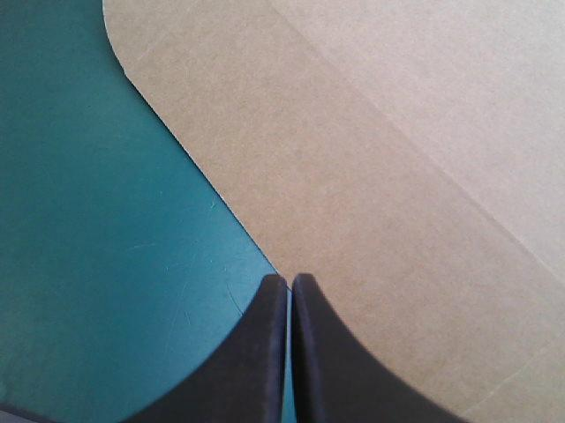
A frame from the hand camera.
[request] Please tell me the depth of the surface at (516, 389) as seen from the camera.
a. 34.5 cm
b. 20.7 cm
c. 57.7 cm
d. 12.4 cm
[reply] b. 20.7 cm
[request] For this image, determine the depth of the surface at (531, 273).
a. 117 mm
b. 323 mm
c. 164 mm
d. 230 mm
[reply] d. 230 mm
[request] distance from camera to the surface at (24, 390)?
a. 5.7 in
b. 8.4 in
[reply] b. 8.4 in
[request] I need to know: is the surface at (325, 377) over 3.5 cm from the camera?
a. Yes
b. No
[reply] a. Yes
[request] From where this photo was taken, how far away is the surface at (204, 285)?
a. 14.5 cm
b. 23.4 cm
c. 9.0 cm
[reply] b. 23.4 cm
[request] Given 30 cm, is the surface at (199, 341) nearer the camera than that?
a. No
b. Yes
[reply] b. Yes
